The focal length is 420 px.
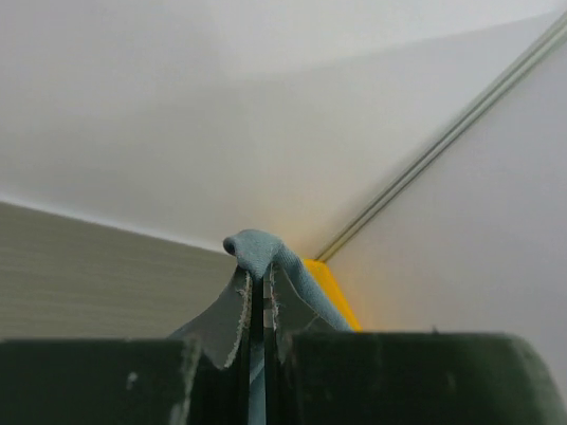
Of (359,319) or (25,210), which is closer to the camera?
(25,210)

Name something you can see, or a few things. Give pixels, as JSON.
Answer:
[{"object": "cloth", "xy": [296, 276]}]

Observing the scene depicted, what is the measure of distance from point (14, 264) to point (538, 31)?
112.8 cm

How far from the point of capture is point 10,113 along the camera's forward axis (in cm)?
63.4

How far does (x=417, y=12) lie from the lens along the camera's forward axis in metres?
0.768

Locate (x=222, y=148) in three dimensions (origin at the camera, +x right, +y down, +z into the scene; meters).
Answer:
(-0.122, -0.128, 0.832)

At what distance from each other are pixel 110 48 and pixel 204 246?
1.712ft

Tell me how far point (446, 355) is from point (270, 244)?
0.113m

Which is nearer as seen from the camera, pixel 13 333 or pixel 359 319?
pixel 13 333

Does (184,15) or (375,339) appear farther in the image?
(184,15)

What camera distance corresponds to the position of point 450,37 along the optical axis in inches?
32.95

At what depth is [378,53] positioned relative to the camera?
31.64 inches

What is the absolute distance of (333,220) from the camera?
1.145 m

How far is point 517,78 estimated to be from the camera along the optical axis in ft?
3.150

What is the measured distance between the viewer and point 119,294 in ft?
2.470

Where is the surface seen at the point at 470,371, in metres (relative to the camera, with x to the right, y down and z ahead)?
(0.014, 0.012, 0.032)

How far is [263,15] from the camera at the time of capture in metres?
0.670

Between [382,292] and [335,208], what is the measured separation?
248mm
